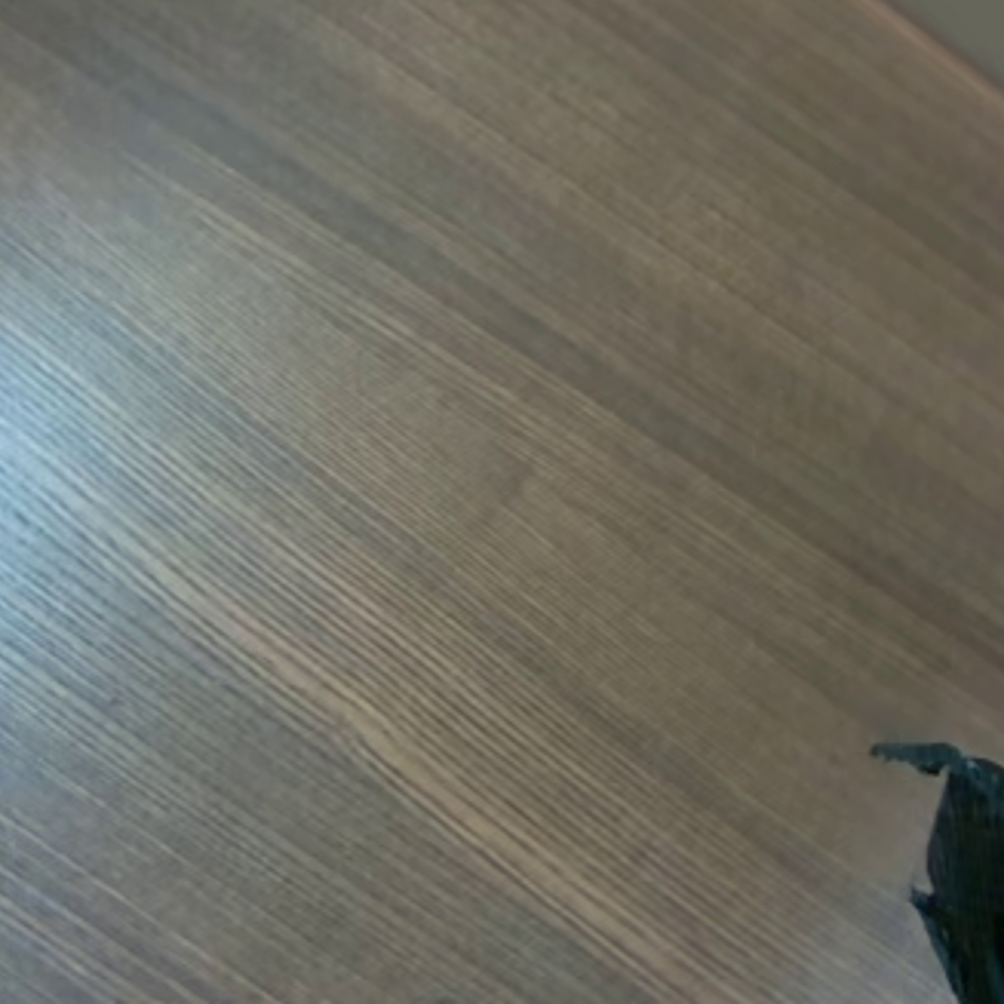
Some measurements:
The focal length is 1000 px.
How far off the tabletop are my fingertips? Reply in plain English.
The tips are 17.5 centimeters up.

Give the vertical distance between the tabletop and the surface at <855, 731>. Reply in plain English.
Its height is 0.0 centimeters.

